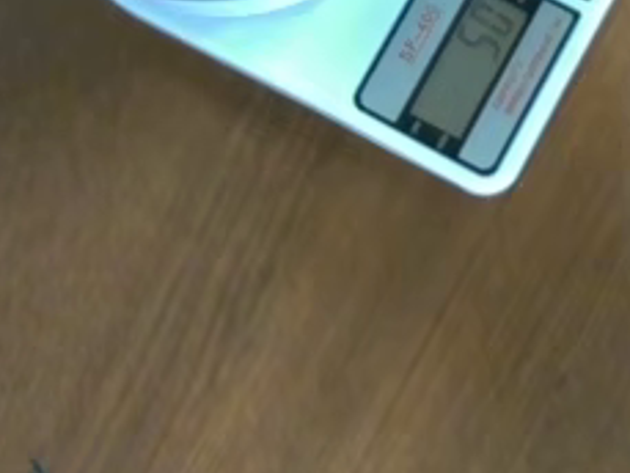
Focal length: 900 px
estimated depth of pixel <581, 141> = 0.314 m
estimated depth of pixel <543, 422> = 0.303 m
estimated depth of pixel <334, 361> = 0.324 m
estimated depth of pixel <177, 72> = 0.356 m
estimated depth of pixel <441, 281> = 0.319 m
